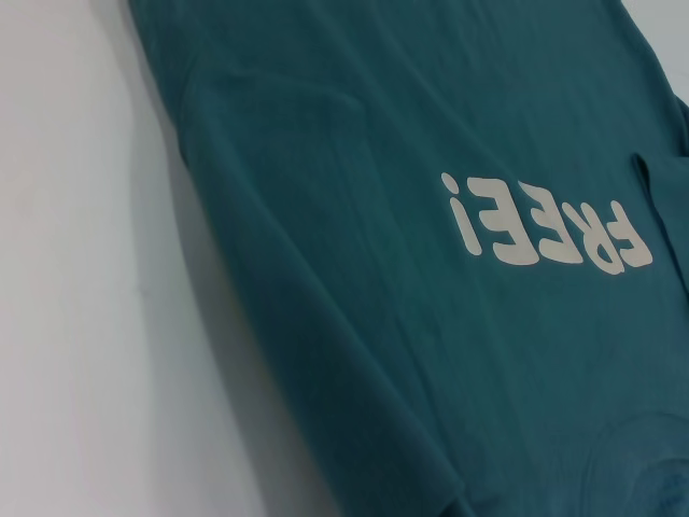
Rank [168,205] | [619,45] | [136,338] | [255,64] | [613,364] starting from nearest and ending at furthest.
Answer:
[136,338], [168,205], [255,64], [613,364], [619,45]

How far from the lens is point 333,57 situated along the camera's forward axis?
328 mm

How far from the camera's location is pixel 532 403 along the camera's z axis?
0.291m

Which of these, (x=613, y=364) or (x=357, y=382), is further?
(x=613, y=364)

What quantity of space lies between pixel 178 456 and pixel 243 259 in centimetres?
7.0

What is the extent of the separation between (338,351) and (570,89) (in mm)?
344

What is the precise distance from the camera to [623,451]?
0.311 meters

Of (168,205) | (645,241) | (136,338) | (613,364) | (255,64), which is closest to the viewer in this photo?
(136,338)

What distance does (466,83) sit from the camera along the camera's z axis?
0.401 m

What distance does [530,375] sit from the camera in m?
0.299

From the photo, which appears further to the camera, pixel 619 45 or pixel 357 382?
pixel 619 45

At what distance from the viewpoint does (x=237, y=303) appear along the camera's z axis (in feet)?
0.780

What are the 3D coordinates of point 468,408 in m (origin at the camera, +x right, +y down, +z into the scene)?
(0.053, 0.059, 0.266)

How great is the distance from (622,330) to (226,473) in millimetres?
247

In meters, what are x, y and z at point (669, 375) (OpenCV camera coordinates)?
(0.182, 0.062, 0.365)

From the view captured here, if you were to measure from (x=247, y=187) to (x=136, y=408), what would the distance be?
0.091 m

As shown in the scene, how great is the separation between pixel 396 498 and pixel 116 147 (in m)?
0.157

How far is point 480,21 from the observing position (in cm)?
45.4

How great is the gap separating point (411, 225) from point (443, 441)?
99 millimetres

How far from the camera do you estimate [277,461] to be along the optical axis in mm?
216

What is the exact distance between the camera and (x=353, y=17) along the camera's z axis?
1.195ft

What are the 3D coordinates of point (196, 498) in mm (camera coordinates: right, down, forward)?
(-42, 70, 197)

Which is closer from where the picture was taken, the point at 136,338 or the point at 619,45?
the point at 136,338
